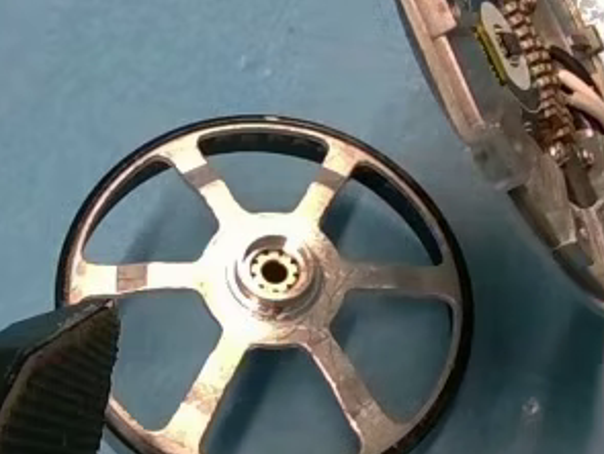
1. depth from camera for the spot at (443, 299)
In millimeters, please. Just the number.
176
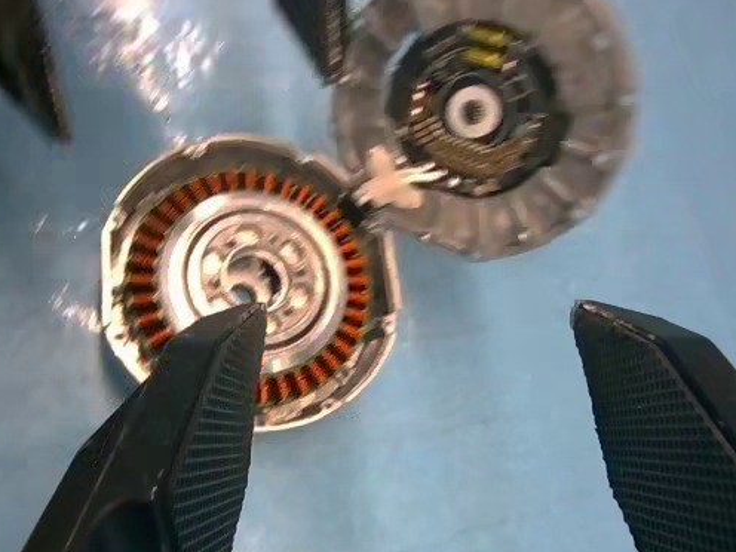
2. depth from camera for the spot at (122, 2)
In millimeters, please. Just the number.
210
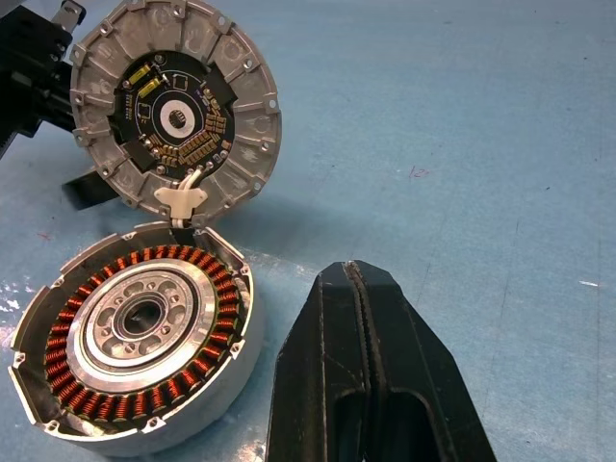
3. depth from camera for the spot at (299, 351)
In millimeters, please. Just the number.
68
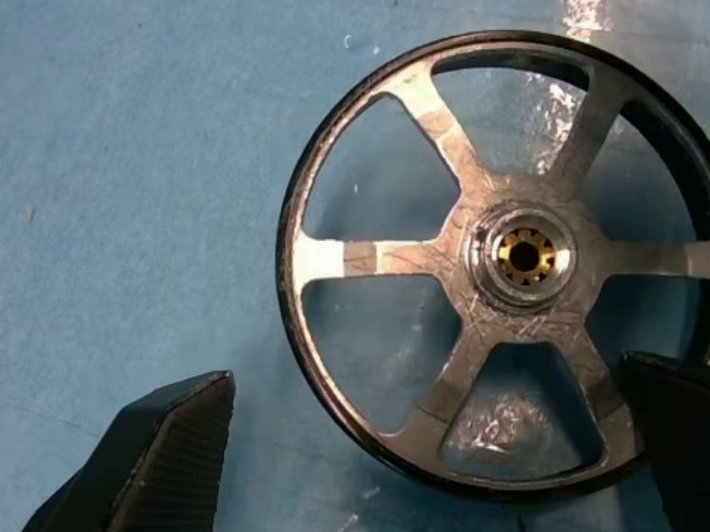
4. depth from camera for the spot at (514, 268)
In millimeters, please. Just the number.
101
